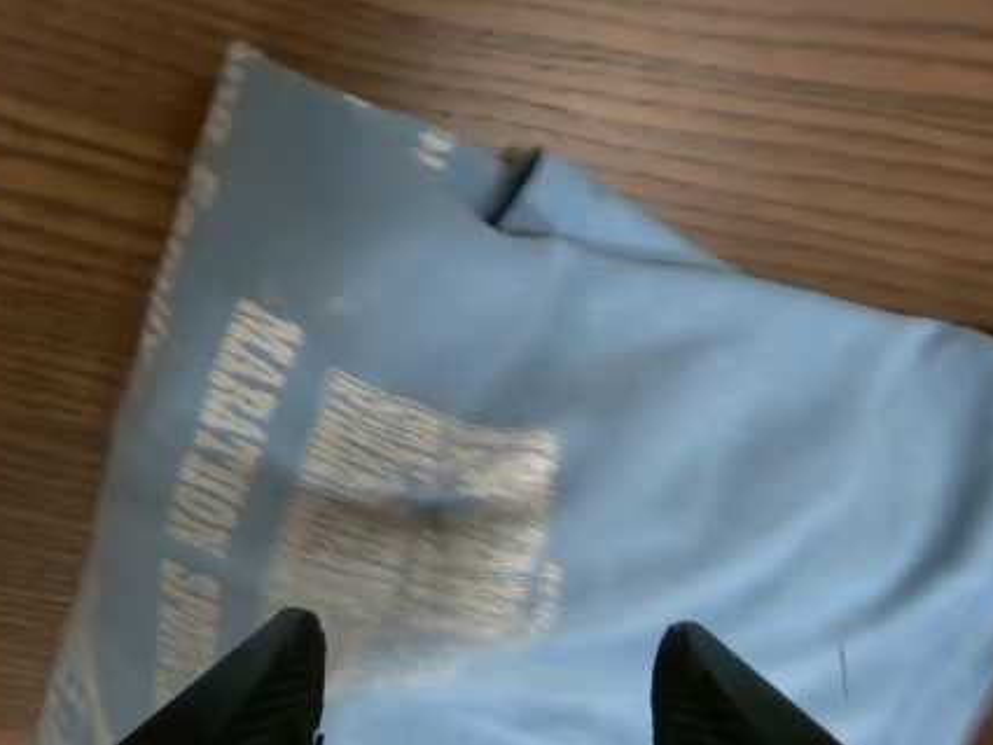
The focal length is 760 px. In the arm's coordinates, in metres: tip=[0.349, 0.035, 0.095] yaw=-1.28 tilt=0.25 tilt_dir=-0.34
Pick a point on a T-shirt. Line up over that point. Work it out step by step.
T-shirt: pixel (505, 437)
Where the gripper would land: (432, 417)
Offset right in the image ≈ 0.018 m
Offset up in the image ≈ -0.005 m
Image right, in the arm's axes = (cos(yaw), sin(yaw)) = (cos(-1.28), sin(-1.28)) = (0.287, -0.958)
Image up, in the arm's axes = (-sin(yaw), cos(yaw)) = (0.958, 0.287)
Move = offset right × image right + offset up × image up = 0.018 × (0.287, -0.958) + (-0.005) × (0.958, 0.287) = (0.000, -0.019) m
Target = tip + move = (0.349, 0.035) + (0.000, -0.019) = (0.349, 0.016) m
Distance to move = √(0.000² + (-0.019)²) = 0.019 m
Lined up to begin with (within 0.02 m)? 0.019 < 0.02, so yes
